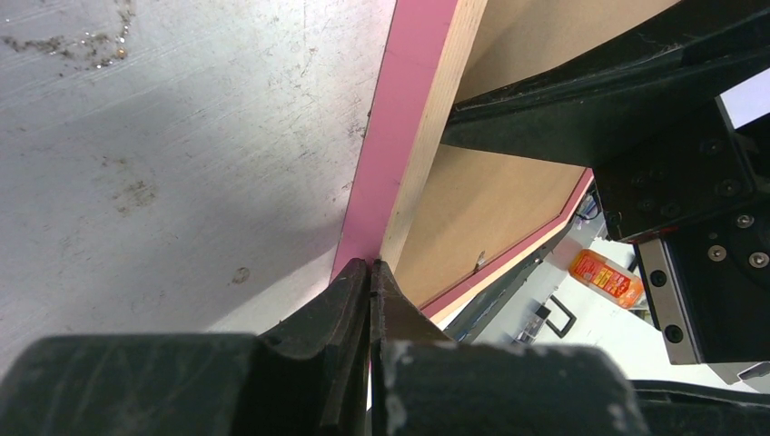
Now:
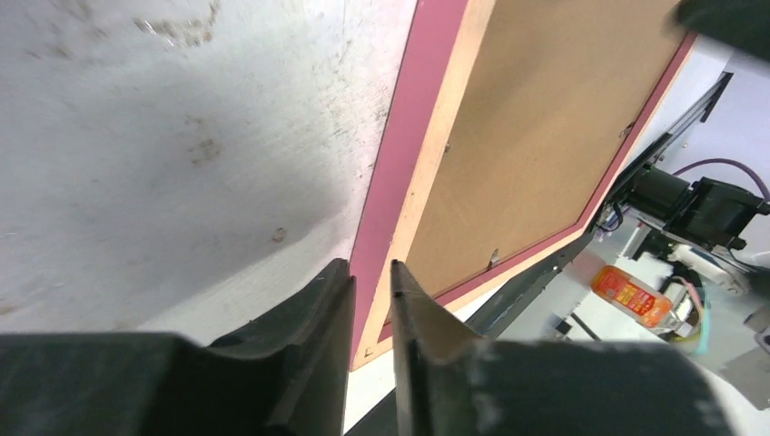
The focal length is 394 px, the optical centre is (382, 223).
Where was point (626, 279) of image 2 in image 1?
[602, 262]
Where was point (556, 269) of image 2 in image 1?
[537, 261]
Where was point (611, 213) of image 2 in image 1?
[589, 202]
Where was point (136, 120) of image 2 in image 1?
[29, 169]
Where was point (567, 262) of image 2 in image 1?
[548, 253]
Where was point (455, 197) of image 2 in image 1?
[439, 209]
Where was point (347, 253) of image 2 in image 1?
[324, 280]
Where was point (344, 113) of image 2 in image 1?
[311, 132]
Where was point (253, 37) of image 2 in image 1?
[187, 52]
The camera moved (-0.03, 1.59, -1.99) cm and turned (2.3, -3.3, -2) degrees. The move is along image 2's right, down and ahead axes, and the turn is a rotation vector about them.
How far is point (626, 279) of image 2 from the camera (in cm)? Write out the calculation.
In image 1: (602, 262)
Lens distortion: small
Without the rotation = (602, 262) rotated by (-2.3, 3.3, 2) degrees = (632, 288)
Parallax in y = 288 − 279 = 9 px, too small to triangulate
Depth ≈ 87.9 cm
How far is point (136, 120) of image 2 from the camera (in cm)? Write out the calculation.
In image 1: (29, 169)
Lens distortion: small
Without the rotation = (29, 169) rotated by (-2.3, 3.3, 2) degrees = (71, 176)
Parallax in x = 71 − 136 = -65 px
Pixels from centre = 71 − 382 = -311 px
Depth = (focal length × move right − pixels from centre × move ahead) ÷ parallax = (394 × (-0.03) − (-311) × (-1.99)) ÷ (-65) = (-11.82 − 618.89) ÷ (-65) = -630.71 ÷ (-65) = 9.7 cm
